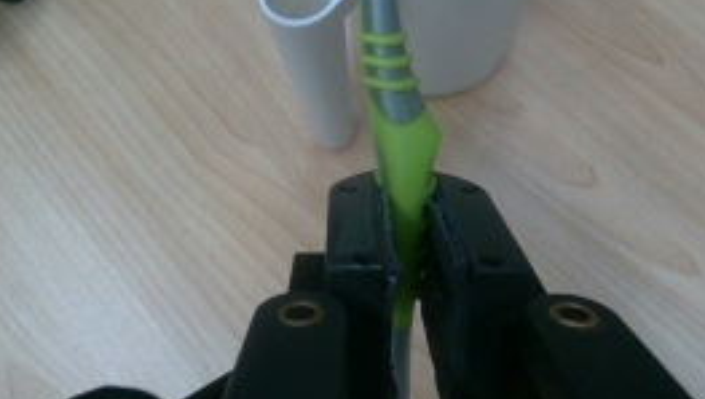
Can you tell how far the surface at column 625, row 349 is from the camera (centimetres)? 6.5 cm
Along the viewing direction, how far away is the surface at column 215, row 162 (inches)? 9.8 in
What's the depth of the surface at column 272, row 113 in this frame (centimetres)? 25.4 cm
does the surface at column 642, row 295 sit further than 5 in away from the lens yes
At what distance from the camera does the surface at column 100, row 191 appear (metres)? 0.247 m
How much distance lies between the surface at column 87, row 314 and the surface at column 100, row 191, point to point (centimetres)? 5.2 cm
